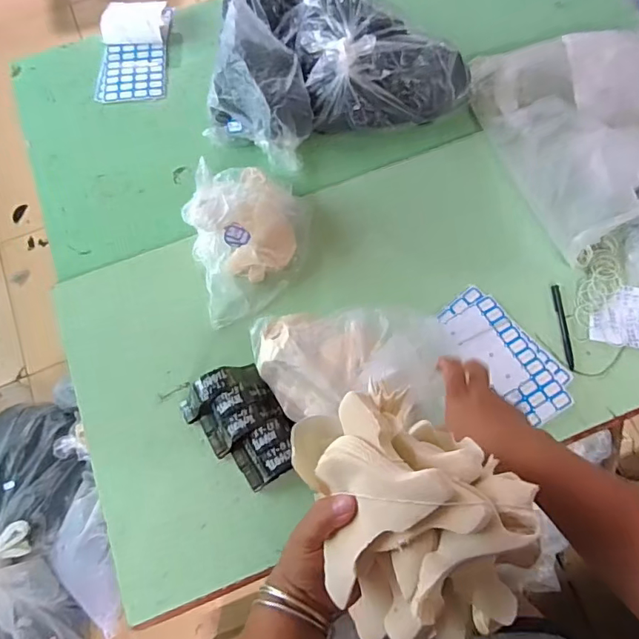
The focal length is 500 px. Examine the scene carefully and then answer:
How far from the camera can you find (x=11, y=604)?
107.7 centimetres

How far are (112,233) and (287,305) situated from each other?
342mm

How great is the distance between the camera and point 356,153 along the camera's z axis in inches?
35.29

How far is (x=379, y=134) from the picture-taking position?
2.957 ft

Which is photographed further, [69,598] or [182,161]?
[69,598]

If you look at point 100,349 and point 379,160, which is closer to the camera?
point 100,349

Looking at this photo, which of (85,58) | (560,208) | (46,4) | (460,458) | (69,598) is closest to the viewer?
(460,458)

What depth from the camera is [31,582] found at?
1.150 metres

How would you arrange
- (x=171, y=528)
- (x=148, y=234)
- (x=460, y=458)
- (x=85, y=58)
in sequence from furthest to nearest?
(x=85, y=58) > (x=148, y=234) > (x=171, y=528) > (x=460, y=458)

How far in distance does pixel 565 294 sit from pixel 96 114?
2.913 ft

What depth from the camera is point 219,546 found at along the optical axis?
0.670 m

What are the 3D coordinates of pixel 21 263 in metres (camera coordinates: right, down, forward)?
(-1.007, -0.189, 1.677)

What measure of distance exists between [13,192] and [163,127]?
112.8cm

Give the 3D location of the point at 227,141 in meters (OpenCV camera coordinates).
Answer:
(-0.163, -0.318, 0.884)

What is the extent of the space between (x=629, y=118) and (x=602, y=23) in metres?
0.295

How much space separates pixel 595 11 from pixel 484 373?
892mm

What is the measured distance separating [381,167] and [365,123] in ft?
0.354

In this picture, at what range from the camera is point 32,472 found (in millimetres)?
1254

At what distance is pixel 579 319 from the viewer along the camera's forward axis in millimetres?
763

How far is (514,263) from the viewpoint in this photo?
2.597 ft

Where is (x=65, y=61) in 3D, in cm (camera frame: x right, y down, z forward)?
(-49.5, -50.2, 96.7)

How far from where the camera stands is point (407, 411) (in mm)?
574

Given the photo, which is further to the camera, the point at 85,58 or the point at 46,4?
the point at 46,4
